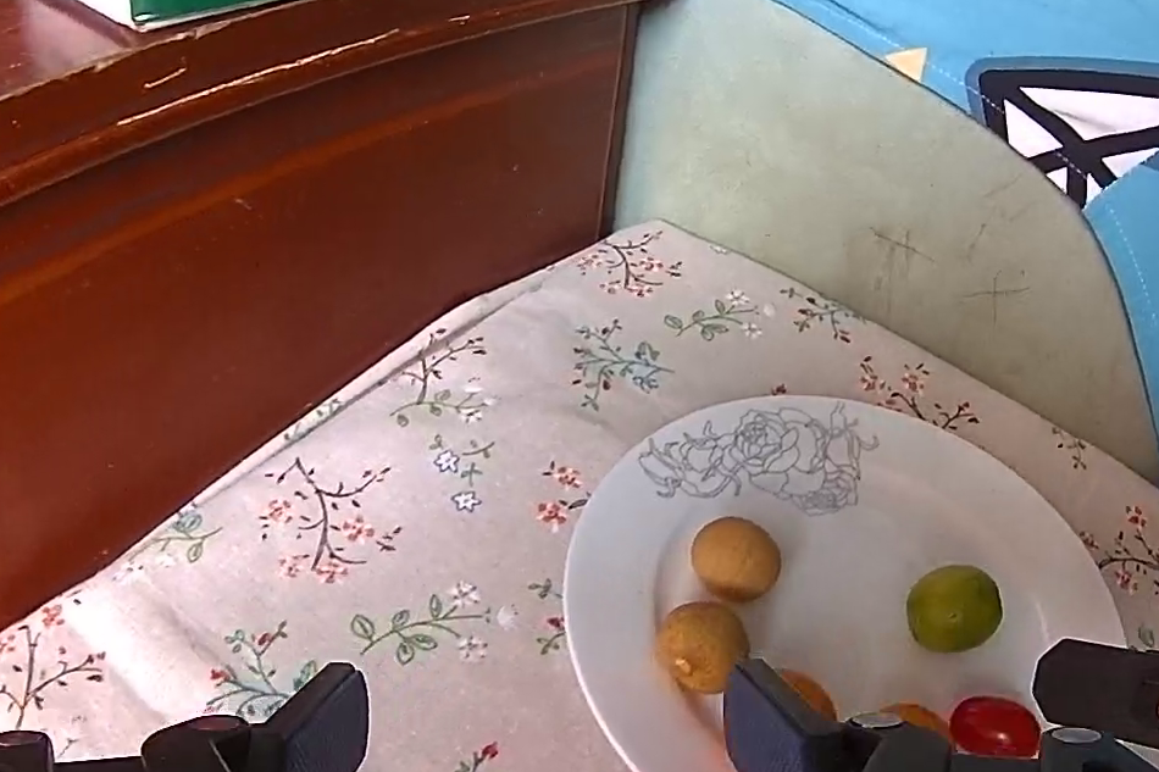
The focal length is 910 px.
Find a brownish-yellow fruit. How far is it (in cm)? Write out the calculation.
Pixel: (700, 639)
Endpoints: (676, 680), (727, 606)
Apparent size = √((727 − 676)² + (680 − 606)²) = 90 px
Actual size ≈ 2.7 cm
Depth = focal length × actual size / apparent size = 910 × 2.7 / 90 = 27.3 cm
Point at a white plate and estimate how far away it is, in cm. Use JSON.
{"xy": [863, 495], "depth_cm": 33.6}
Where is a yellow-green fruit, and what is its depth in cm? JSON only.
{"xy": [958, 600], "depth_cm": 27.2}
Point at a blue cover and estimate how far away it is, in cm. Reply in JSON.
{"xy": [1038, 11], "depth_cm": 28.8}
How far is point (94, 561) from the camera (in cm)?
30.0
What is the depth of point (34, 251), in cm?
22.3
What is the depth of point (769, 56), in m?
0.380
